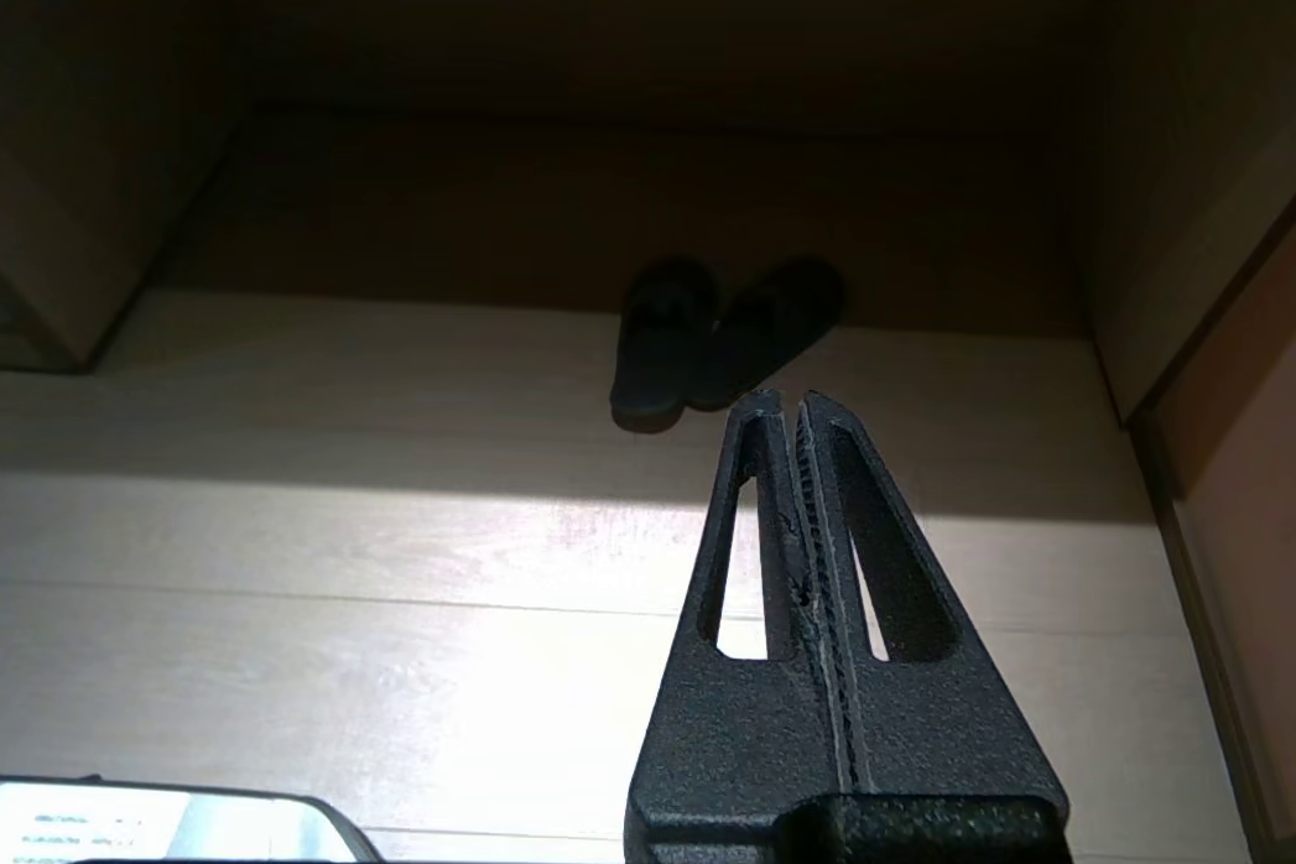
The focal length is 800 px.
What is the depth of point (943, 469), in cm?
85.9
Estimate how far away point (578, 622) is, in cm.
74.4
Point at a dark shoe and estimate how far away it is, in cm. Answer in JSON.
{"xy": [669, 307], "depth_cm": 92.3}
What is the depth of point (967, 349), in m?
0.96
